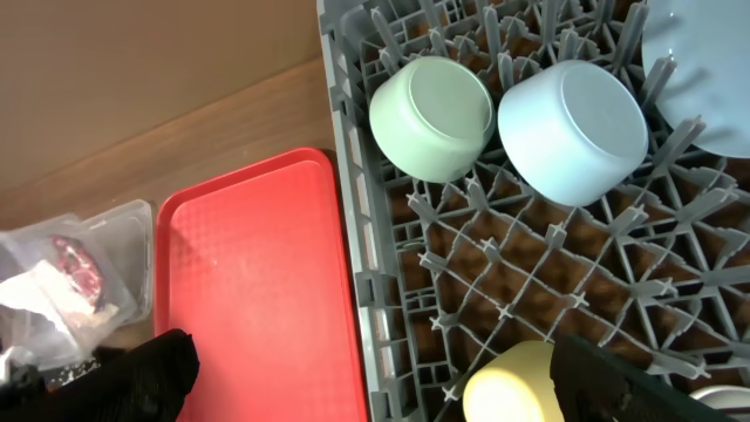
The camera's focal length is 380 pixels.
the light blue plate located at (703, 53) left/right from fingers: 25.9 cm right
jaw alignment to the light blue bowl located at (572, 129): 13.9 cm right, then 1.3 cm up
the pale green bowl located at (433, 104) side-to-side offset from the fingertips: 5.1 cm right
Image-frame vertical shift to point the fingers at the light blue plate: Up
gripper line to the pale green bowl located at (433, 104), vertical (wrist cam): 1.9 cm up
